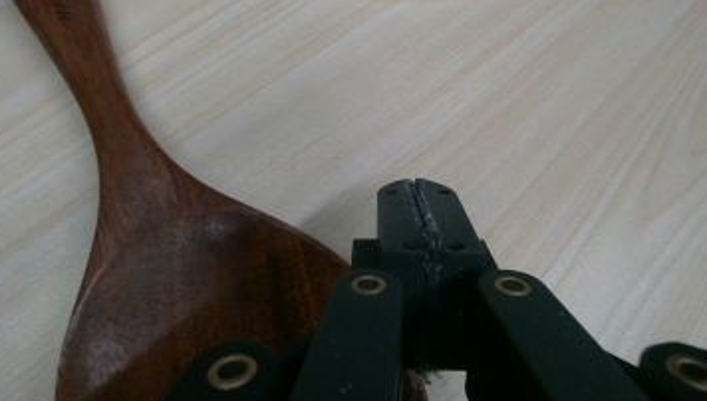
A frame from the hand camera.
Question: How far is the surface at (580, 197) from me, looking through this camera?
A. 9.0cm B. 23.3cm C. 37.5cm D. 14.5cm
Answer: D.

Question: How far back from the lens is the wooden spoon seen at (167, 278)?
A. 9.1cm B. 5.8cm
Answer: A.

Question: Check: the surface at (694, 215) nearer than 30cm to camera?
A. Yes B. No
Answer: A.

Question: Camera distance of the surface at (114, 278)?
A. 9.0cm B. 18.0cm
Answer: A.

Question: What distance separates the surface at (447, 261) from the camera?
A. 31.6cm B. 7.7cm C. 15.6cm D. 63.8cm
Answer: B.

